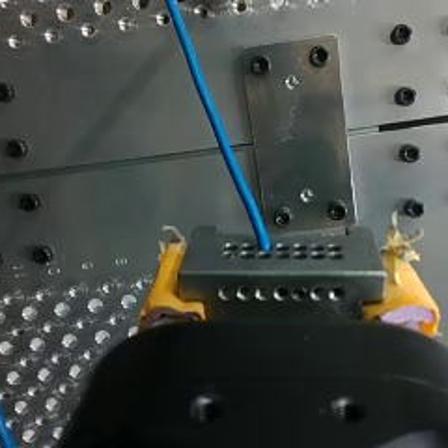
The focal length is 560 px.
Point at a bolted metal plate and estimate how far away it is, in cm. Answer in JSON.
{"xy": [297, 129], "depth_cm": 30.0}
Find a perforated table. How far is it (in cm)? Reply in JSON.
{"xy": [27, 56], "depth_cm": 30.0}
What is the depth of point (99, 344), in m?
0.340
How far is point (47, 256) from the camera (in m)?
0.326
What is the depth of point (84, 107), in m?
0.305
